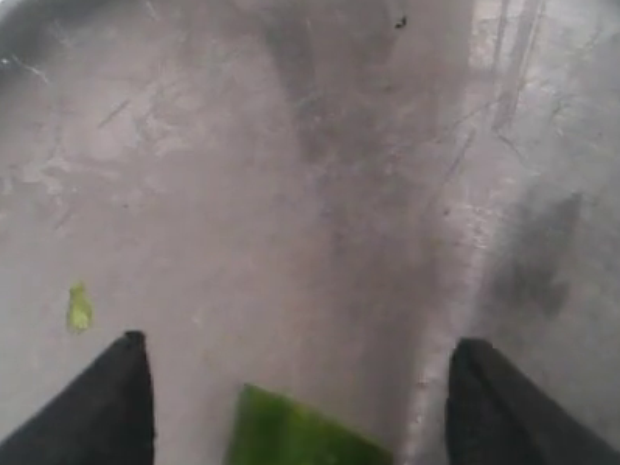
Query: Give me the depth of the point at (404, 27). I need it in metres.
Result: Approximately 0.167 m.
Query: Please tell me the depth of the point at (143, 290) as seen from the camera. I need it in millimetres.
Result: It's about 157 mm away.
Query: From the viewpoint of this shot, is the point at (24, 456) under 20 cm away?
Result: yes
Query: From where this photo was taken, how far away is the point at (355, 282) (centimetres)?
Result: Around 15.0 cm.
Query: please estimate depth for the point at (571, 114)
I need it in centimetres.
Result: It's 15.4 cm away.
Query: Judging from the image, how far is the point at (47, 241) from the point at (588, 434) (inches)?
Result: Best guess: 4.6 in.
